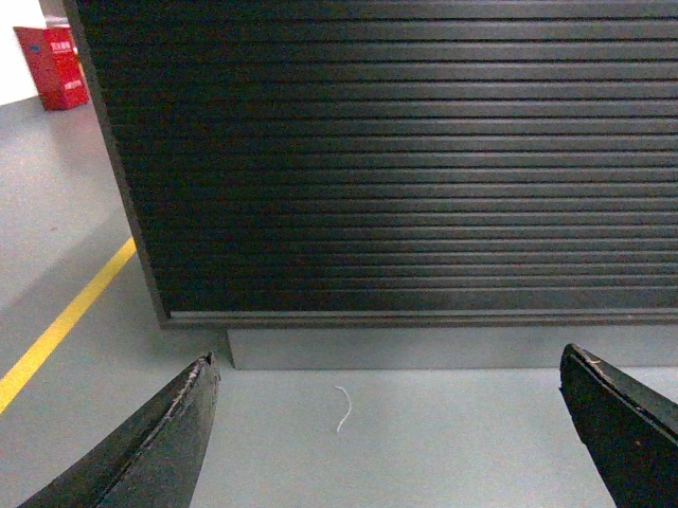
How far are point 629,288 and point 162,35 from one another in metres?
0.791

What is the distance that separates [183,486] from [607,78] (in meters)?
0.651

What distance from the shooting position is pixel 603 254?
67.0cm

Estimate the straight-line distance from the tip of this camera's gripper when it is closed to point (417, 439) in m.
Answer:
0.686

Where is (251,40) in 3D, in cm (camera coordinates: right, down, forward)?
(-12.1, -27.2, 52.0)

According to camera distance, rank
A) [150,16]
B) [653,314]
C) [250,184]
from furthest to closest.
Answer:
[653,314]
[250,184]
[150,16]

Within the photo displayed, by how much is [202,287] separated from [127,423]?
658 mm

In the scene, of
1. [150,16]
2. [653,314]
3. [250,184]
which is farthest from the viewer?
[653,314]

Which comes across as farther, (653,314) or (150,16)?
(653,314)

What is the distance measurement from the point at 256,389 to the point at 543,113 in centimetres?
66.9

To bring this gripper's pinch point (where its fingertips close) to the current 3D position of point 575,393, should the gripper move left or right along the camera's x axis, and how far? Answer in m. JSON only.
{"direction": "right", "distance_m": 0.041}

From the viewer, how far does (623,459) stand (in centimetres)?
8.0

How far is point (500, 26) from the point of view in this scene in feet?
1.680

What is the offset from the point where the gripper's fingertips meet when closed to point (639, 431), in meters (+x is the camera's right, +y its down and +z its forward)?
(0.043, 0.008, -0.025)

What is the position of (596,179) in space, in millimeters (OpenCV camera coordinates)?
(357, -119, 609)

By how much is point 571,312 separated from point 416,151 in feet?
1.321

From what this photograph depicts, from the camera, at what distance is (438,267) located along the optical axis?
681mm

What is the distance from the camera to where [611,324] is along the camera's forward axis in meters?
0.739

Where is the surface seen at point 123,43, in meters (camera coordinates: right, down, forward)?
(-0.282, -0.271, 0.523)

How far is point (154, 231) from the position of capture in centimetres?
65.2

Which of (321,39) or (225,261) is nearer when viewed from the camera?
(321,39)

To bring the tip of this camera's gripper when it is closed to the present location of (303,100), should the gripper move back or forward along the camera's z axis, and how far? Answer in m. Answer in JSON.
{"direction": "forward", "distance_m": 0.455}

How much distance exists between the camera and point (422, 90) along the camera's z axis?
0.548m

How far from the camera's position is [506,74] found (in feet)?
1.770

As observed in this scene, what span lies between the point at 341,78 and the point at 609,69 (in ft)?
1.121

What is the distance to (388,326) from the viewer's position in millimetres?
736

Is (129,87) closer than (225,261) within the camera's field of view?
Yes
